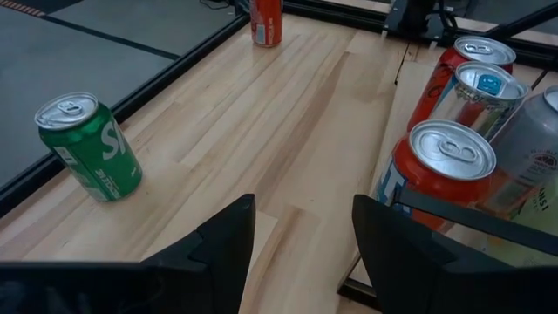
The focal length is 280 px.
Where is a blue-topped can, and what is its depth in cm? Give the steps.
Pixel: (483, 94)
Opposite edges: (448, 83), (507, 118)
Size in pixels = sqrt((507 - 448)^2 + (118 - 83)^2) = 69 px
Actual size: about 5.2 cm
Depth = focal length * actual size / size in pixels = 280 * 5.2 / 69 = 21.1 cm
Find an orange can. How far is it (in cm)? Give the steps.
Pixel: (266, 13)
Opposite edges: (251, 23), (282, 23)
Size in pixels = 282 - 251 = 31 px
Actual size: about 6.2 cm
Depth = focal length * actual size / size in pixels = 280 * 6.2 / 31 = 56.0 cm
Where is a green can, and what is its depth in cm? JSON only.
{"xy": [80, 133], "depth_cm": 26.7}
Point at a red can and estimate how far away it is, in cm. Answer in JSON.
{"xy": [442, 160], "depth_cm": 18.1}
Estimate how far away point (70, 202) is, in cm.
34.4
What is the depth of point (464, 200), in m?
0.178
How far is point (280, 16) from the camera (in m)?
0.565
